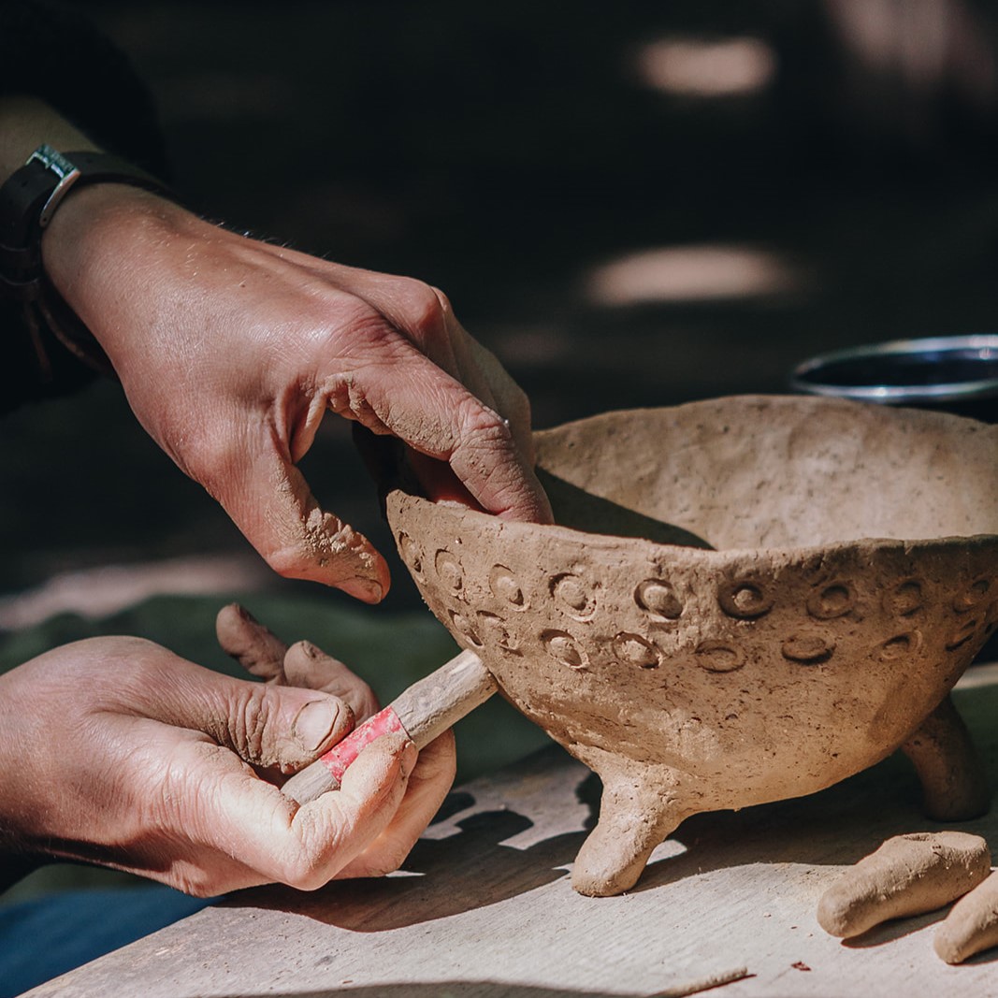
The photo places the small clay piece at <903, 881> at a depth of 22.6in.
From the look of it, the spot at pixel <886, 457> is 28.0in from the camera.
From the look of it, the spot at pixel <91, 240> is 26.2in from the camera.
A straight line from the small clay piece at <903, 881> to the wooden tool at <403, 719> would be 5.6in long.
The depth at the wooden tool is 24.0in.
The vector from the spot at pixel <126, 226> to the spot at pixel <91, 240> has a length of 0.5in.
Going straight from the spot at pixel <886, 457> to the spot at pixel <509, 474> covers 6.3in.
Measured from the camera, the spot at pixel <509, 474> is 24.0in away.
